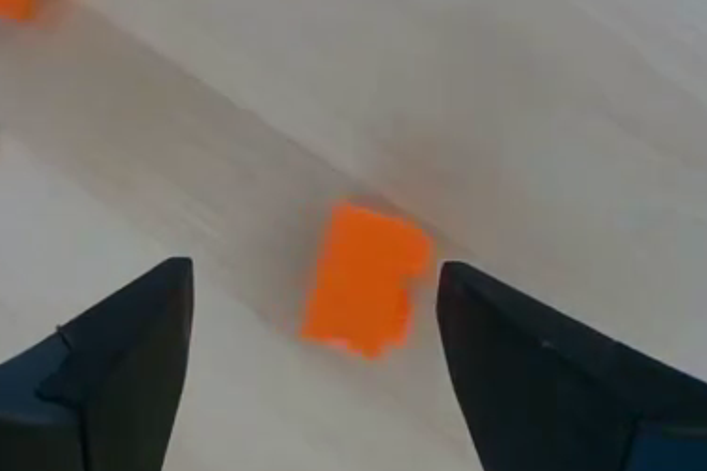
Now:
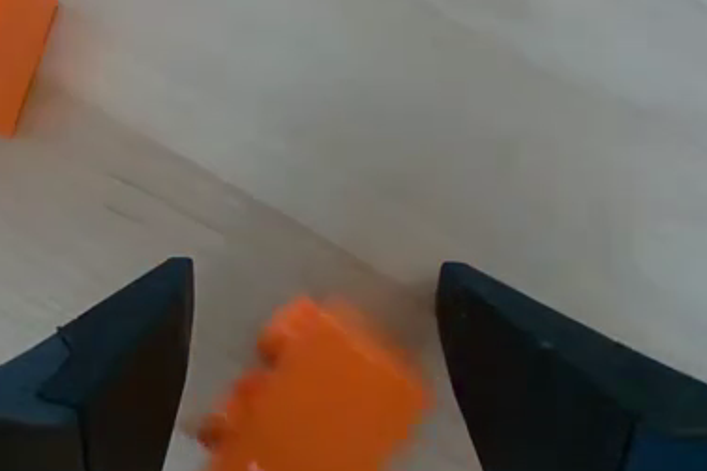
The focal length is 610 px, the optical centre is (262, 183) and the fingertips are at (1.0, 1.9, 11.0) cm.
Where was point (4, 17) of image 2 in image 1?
out of view
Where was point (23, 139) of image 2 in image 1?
[32, 25]
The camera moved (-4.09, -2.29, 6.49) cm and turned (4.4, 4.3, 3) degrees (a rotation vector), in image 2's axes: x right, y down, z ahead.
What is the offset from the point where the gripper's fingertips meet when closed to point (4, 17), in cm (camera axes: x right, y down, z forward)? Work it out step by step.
Same point in image 1: out of view, so can't triangulate
Depth ~ 12.1 cm
Right of the camera = (x - centre x) * depth / focal length = (4 - 262) * 12.1 / 610 = -5.1 cm
Down from the camera = (y - centre y) * depth / focal length = (17 - 183) * 12.1 / 610 = -3.3 cm
Offset = (right, down, depth) - fingertips = (-5.1, -3.3, 12.1) - (1.0, 1.9, 11.0) = (-6.1, -5.2, 1.1) cm
If I closed now, would that point be between the fingertips? no
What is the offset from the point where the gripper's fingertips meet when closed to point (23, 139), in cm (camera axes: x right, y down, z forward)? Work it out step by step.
Same point in image 1: (32, 25)
Lens distortion: small
With the camera's turn undone = (32, 25) rotated by (-4.4, -4.3, -3) degrees = (-25, 83)
Disparity in y = 83 - 139 = -56 px
Pixels from centre = 83 - 183 = -100 px
Depth = (focal length * move down - pixels from centre * move ahead) / disparity = (610 * (-2.29) - (-100) * 6.49) / (-56) = (-1396.9 - (-649)) / (-56) = -747.9 / (-56) = 13.4 cm
Right of the camera = (x - centre x) * depth / focal length = (23 - 262) * 13.4 / 610 = -5.3 cm
Down from the camera = (y - centre y) * depth / focal length = (139 - 183) * 13.4 / 610 = -1.0 cm
Offset = (right, down, depth) - fingertips = (-5.3, -1.0, 13.4) - (1.0, 1.9, 11.0) = (-6.3, -2.9, 2.4) cm
If I closed now, would that point be between the fingertips? no
